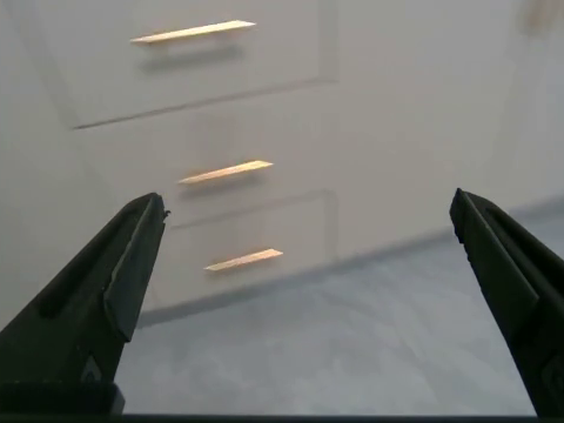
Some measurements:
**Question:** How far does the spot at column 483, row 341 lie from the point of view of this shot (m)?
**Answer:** Looks like 0.822 m.

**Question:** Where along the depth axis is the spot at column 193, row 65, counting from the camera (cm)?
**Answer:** That's 58.3 cm.

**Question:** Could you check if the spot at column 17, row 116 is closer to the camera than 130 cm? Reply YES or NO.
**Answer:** YES

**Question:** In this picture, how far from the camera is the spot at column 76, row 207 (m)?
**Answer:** It's about 0.673 m away.

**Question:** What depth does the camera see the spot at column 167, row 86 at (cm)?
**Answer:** 59.1 cm from the camera.

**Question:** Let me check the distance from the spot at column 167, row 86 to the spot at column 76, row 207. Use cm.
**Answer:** Around 27.4 cm.

